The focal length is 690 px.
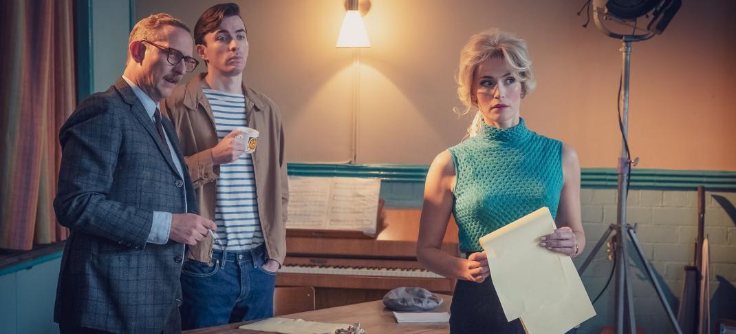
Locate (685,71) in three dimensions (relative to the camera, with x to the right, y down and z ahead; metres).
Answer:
(1.90, -0.57, 4.12)

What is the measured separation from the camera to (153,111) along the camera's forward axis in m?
1.82

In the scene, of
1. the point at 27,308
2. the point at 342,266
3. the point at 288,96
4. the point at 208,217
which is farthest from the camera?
the point at 288,96

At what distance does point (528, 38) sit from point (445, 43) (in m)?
0.51

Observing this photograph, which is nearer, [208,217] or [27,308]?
[208,217]

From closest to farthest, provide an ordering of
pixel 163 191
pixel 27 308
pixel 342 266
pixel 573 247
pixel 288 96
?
pixel 573 247 → pixel 163 191 → pixel 27 308 → pixel 342 266 → pixel 288 96

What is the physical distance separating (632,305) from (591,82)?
1.38 metres

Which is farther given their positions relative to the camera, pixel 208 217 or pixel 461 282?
pixel 208 217

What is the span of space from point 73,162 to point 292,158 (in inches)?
110

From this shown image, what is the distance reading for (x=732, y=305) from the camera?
4.11 meters

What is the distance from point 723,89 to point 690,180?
1.86 ft

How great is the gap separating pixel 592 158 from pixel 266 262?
8.35 feet

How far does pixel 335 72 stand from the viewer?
14.2ft

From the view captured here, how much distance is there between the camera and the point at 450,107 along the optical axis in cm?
428

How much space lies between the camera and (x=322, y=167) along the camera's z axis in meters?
4.35

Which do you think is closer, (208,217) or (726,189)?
(208,217)

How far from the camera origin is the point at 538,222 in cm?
146

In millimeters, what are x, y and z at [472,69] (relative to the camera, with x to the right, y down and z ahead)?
(257, -237, 1688)

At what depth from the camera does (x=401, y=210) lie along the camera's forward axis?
155 inches

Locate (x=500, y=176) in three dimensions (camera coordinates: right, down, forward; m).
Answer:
(0.31, 0.02, 1.64)

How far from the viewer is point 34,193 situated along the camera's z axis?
285 cm

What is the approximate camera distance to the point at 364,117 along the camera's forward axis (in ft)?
14.2

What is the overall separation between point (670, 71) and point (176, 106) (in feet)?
10.0
